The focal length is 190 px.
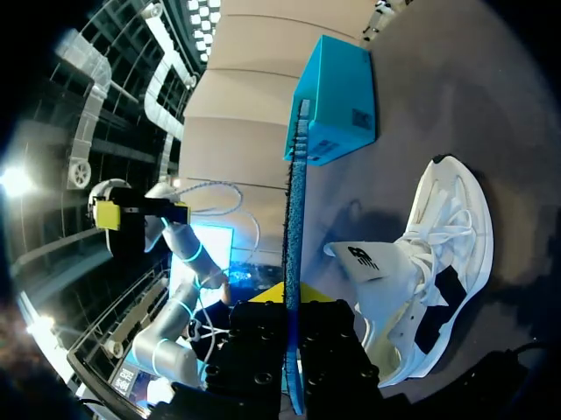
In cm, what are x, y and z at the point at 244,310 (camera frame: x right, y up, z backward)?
(-2.3, -4.5, -7.8)

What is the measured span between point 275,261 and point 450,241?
7.035ft

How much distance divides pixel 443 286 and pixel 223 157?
6.283 ft

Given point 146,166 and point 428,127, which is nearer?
point 428,127

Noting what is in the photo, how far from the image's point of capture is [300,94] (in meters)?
0.623

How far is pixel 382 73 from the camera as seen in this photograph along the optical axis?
292mm

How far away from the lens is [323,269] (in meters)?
0.559

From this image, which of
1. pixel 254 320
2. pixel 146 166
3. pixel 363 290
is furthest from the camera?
pixel 146 166

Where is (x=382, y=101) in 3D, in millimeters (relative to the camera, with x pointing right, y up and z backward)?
(194, 246, -309)

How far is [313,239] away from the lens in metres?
0.686

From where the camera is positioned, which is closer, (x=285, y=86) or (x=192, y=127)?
(x=192, y=127)

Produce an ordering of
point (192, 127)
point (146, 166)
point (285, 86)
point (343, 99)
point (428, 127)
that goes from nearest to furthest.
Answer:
1. point (428, 127)
2. point (343, 99)
3. point (192, 127)
4. point (285, 86)
5. point (146, 166)

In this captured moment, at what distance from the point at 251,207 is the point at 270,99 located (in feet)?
3.919

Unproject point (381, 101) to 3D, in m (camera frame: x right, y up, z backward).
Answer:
(0.194, 0.249, -0.311)

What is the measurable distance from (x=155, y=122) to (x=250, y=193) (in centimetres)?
523.3

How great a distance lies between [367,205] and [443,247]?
255 millimetres

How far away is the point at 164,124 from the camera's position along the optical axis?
4485mm

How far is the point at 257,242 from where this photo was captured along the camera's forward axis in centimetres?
205.1

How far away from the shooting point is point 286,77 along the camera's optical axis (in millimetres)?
1746

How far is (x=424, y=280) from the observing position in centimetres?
11.3

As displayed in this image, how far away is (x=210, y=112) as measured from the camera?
149.0 cm

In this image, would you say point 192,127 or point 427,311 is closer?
point 427,311

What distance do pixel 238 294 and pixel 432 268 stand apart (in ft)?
7.333
